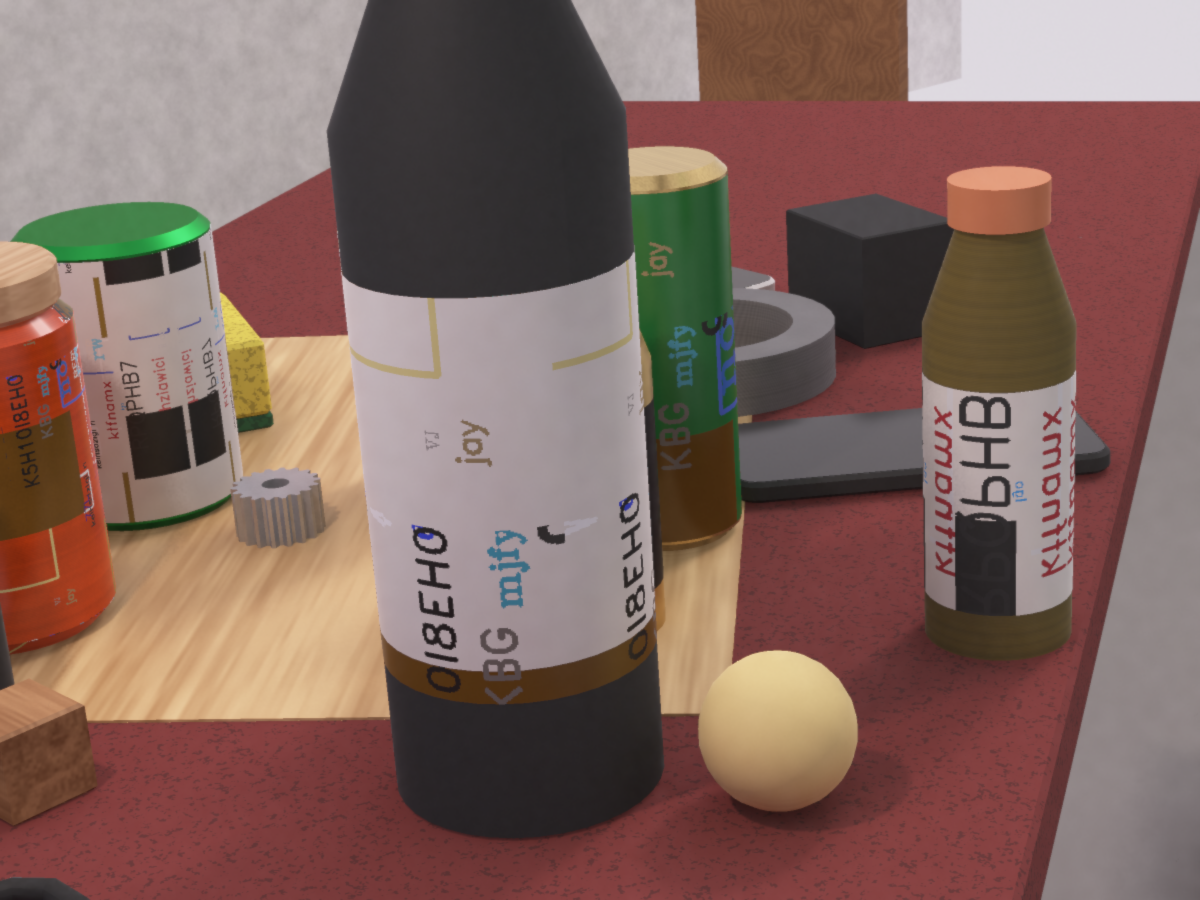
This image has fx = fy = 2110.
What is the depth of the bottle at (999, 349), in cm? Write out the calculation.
Real size ~ 15.0 cm
Endpoints: (999, 166), (999, 660)
Apparent size = 660 - 166 = 494 px
Distance from the camera = focal length * real size / apparent size = 2110 * 15.0 / 494 = 64.1 cm
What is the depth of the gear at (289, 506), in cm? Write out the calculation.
Real size ~ 3.2 cm
Endpoints: (234, 513), (322, 502)
Apparent size = sqrt((322 - 234)**2 + (513 - 502)**2) = 89 px
Distance from the camera = focal length * real size / apparent size = 2110 * 3.2 / 89 = 75.9 cm
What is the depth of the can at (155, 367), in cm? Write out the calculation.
Real size ~ 12.4 cm
Endpoints: (101, 205), (204, 513)
Apparent size = sqrt((204 - 101)**2 + (513 - 205)**2) = 325 px
Distance from the camera = focal length * real size / apparent size = 2110 * 12.4 / 325 = 80.5 cm
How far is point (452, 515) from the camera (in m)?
0.53
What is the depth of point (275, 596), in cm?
72.4
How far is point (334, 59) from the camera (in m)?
4.76
